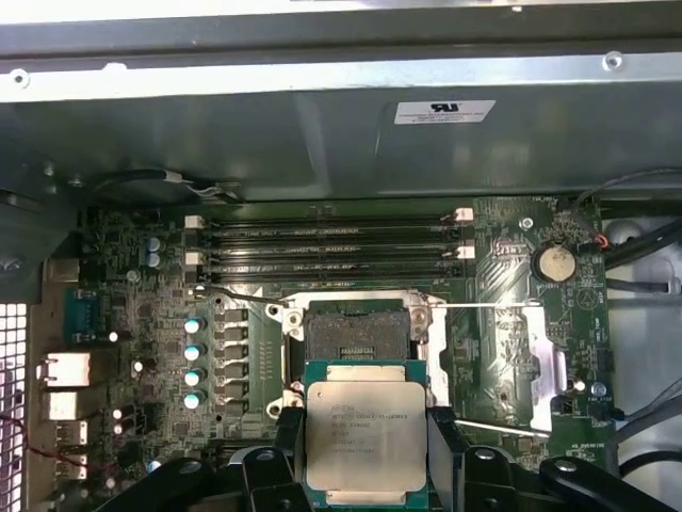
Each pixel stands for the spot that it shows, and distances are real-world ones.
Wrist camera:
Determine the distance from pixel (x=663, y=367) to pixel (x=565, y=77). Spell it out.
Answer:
twenty-three centimetres
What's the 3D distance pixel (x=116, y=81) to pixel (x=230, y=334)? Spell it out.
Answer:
sixteen centimetres
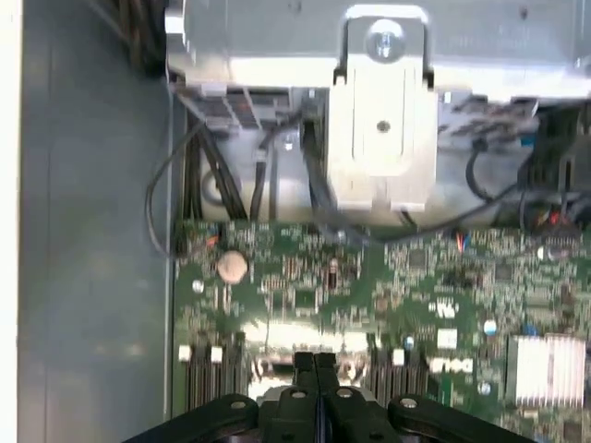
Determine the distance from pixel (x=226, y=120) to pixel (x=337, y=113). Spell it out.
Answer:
nine centimetres
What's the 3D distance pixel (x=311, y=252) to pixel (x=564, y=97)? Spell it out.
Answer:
sixteen centimetres
